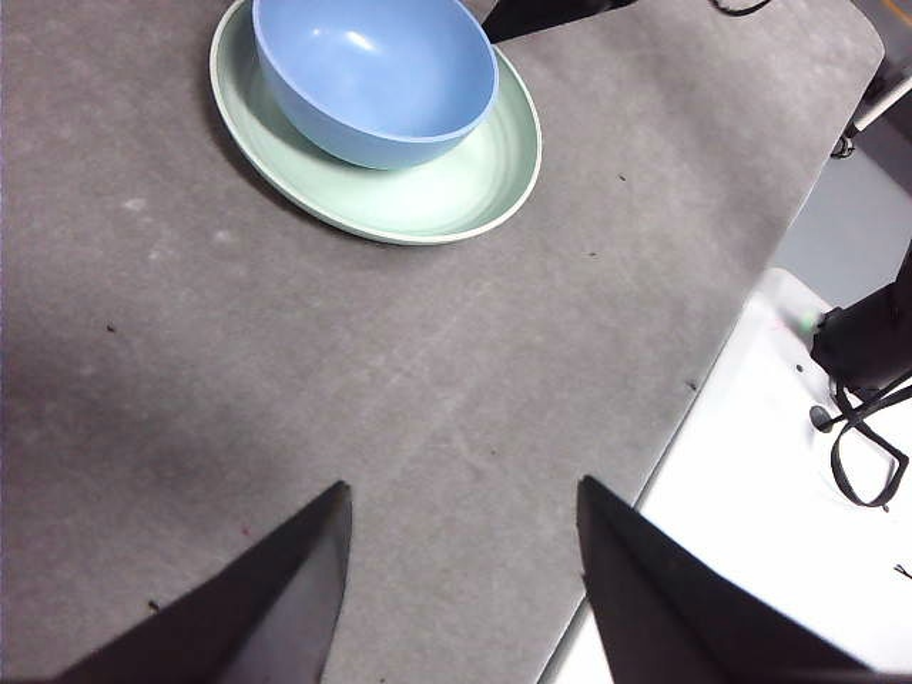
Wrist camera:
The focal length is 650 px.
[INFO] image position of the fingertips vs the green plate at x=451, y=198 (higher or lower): Lower.
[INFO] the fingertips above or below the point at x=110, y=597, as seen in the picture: Above.
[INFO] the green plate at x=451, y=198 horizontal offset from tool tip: 11 mm to the left.
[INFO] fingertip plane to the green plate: 304 mm.
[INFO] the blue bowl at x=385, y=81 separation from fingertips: 360 mm.
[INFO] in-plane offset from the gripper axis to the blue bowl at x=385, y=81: 53 mm to the left, 82 mm up.
